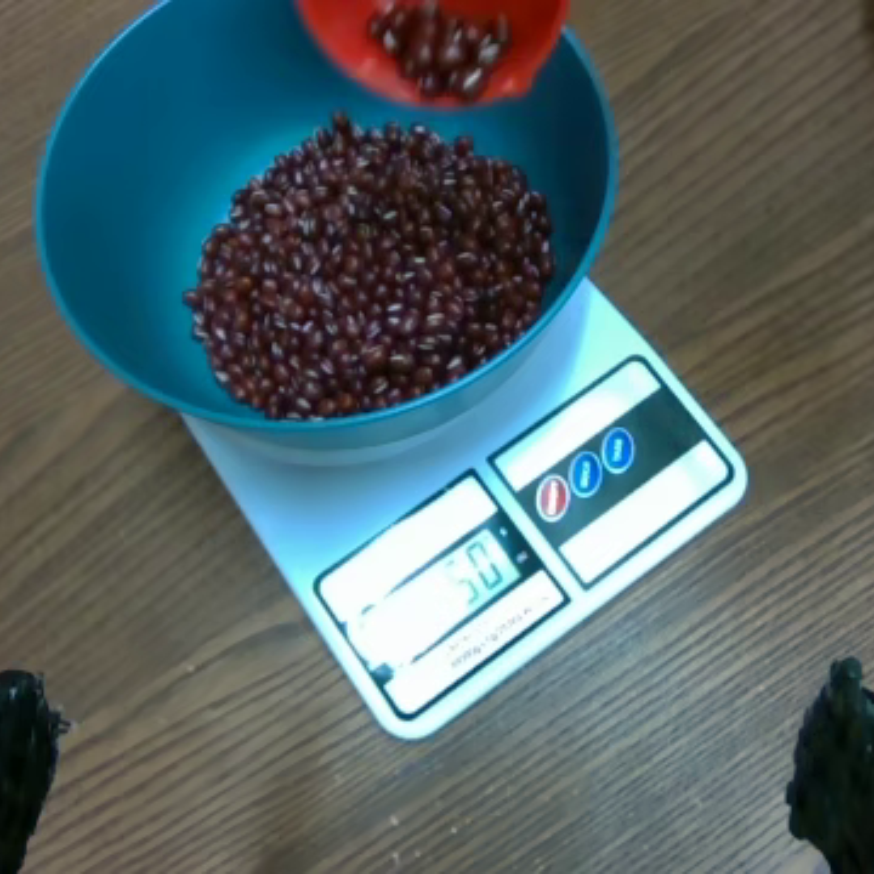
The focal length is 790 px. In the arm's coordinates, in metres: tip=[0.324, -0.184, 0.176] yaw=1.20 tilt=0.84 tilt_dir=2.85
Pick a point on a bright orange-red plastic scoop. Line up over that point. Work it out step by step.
Bright orange-red plastic scoop: at (355, 47)
Spot straight below the gripper: (475, 742)
Offset right in the image: about -0.027 m
Offset up in the image: about 0.166 m
Image right, in the arm's axes = (cos(yaw), sin(yaw)) = (cos(1.20), sin(1.20)) = (0.362, 0.932)
Image up, in the arm's axes = (-sin(yaw), cos(yaw)) = (-0.932, 0.362)
Move = offset right * image right + offset up * image up = -0.027 * (0.362, 0.932) + 0.166 * (-0.932, 0.362) = (-0.164, 0.035) m
New position = tip + move = (0.324, -0.184) + (-0.164, 0.035) = (0.160, -0.149) m
Distance to move = sqrt((-0.164)^2 + 0.035^2) = 0.168 m
Lined up before moving (within 0.02 m)? 0.168 >= 0.02, so no
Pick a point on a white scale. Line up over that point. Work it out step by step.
White scale: at (460, 542)
Spot straight below the gripper: (475, 742)
Offset right in the image: about -0.005 m
Offset up in the image: about 0.062 m
Image right, in the arm's axes = (cos(yaw), sin(yaw)) = (cos(1.20), sin(1.20)) = (0.362, 0.932)
Image up, in the arm's axes = (-sin(yaw), cos(yaw)) = (-0.932, 0.362)
Move = offset right * image right + offset up * image up = -0.005 * (0.362, 0.932) + 0.062 * (-0.932, 0.362) = (-0.060, 0.018) m
New position = tip + move = (0.324, -0.184) + (-0.060, 0.018) = (0.264, -0.166) m
Distance to move = sqrt((-0.060)^2 + 0.018^2) = 0.063 m
Lined up before moving (within 0.02 m)? 0.063 >= 0.02, so no
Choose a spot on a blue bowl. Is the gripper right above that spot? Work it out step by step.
Blue bowl: at (210, 86)
Spot straight below the gripper: (475, 742)
Offset right in the image: about -0.089 m
Offset up in the image: about 0.210 m
Image right, in the arm's axes = (cos(yaw), sin(yaw)) = (cos(1.20), sin(1.20)) = (0.362, 0.932)
Image up, in the arm's axes = (-sin(yaw), cos(yaw)) = (-0.932, 0.362)
Move = offset right * image right + offset up * image up = -0.089 * (0.362, 0.932) + 0.210 * (-0.932, 0.362) = (-0.228, -0.007) m
New position = tip + move = (0.324, -0.184) + (-0.228, -0.007) = (0.096, -0.191) m
Distance to move = sqrt((-0.228)^2 + (-0.007)^2) = 0.228 m
Lined up (within 0.02 m)? 0.228 >= 0.02, so no
